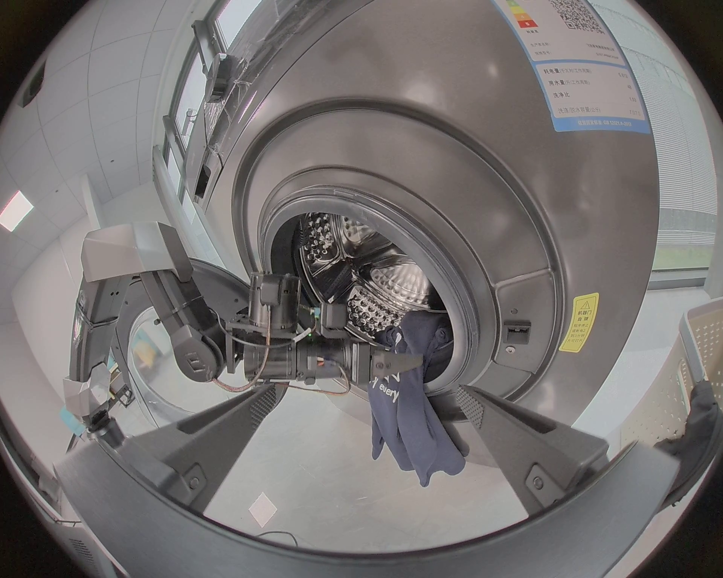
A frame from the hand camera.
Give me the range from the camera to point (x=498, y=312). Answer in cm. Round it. Close to 13cm.
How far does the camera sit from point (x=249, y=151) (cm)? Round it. 17cm or so.
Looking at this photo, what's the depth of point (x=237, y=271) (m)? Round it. Depth: 0.39m.
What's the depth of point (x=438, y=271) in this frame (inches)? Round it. Maybe 6in.
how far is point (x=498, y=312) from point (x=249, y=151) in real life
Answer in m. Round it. I get 0.28m.
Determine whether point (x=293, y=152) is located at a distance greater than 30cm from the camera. Nope
